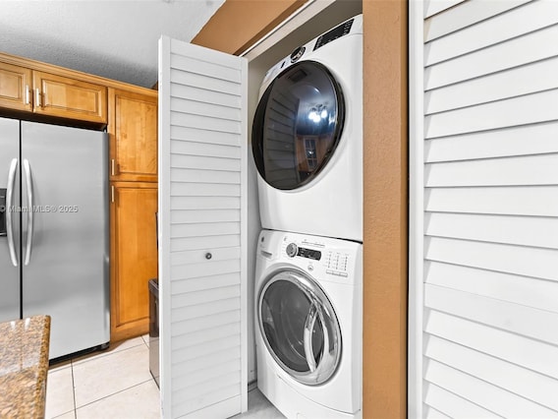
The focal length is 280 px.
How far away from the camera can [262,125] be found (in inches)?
62.0

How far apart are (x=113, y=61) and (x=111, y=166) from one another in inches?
36.1

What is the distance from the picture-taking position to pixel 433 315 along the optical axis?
32.1 inches

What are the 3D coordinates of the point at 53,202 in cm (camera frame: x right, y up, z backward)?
(-166, 5, -198)

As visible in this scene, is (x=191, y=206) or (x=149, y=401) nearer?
(x=191, y=206)

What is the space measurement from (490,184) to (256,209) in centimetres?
123

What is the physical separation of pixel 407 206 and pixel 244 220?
0.90 meters

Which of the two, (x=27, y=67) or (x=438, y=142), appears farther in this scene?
(x=27, y=67)

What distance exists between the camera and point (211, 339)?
4.79 feet

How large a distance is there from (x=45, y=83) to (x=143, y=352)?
2212 mm

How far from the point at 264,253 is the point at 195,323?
51 centimetres

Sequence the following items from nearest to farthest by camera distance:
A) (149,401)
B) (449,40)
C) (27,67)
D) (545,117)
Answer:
(545,117), (449,40), (149,401), (27,67)

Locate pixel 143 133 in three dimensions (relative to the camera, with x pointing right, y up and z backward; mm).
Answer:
(-1223, 687, -2468)

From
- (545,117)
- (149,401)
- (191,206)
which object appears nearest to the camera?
(545,117)

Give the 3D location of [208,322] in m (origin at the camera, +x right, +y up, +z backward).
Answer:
(-0.37, -0.59, -1.45)

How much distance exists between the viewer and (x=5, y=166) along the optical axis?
1.80 metres

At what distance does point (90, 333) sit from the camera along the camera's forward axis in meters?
2.13

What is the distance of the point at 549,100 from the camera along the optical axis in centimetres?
62

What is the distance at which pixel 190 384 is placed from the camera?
1.40 metres

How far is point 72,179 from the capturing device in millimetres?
2047

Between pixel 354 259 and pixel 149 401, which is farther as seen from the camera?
pixel 149 401

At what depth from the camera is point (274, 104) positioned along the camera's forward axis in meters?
1.48

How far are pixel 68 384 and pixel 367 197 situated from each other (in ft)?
7.33
